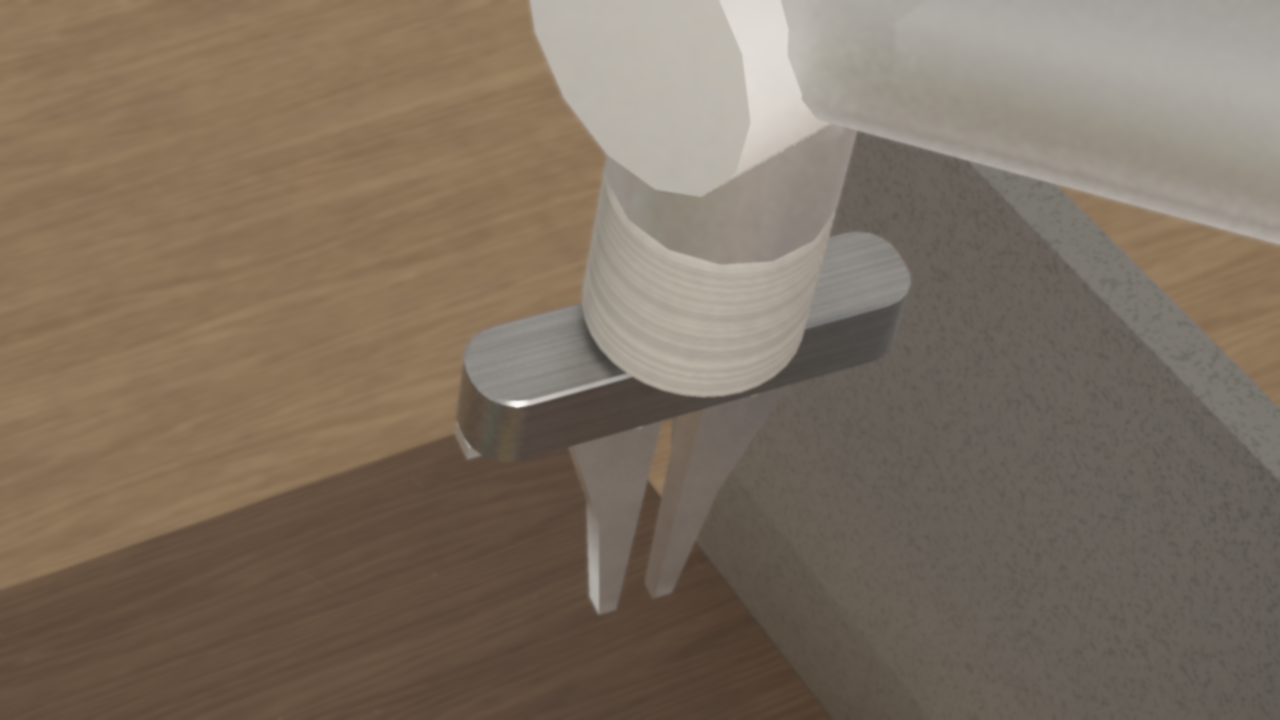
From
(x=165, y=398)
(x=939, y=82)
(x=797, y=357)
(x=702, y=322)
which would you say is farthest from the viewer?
(x=165, y=398)

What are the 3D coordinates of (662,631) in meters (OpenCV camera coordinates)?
(0.009, 0.106, 1.287)

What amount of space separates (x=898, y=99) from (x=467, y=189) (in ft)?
7.251

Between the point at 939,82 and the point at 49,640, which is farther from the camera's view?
the point at 49,640

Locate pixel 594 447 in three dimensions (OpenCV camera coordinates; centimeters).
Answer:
(-1.2, 2.3, 87.6)

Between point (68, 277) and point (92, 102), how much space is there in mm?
244

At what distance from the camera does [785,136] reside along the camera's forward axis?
73.4 cm

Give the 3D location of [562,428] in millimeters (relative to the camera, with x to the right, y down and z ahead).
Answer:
(-20, 18, 848)

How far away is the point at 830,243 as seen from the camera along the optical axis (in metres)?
0.877

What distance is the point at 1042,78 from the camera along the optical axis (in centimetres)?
66.1

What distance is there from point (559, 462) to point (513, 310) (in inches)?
56.02

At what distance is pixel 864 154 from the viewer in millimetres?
1202

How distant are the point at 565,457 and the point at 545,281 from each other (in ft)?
4.757

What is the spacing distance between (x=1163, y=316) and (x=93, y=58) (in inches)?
82.09

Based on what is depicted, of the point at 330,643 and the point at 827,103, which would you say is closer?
the point at 827,103

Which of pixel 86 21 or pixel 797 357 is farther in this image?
pixel 86 21

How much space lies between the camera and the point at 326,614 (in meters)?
1.291

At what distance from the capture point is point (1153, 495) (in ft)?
3.575

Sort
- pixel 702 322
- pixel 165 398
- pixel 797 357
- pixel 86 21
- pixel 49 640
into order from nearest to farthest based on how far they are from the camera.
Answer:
pixel 702 322
pixel 797 357
pixel 49 640
pixel 165 398
pixel 86 21

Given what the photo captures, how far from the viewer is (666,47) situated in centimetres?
72.9

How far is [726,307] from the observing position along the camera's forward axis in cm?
80.8

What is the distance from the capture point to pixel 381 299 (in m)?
2.784

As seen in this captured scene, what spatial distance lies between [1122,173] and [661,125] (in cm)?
12.7
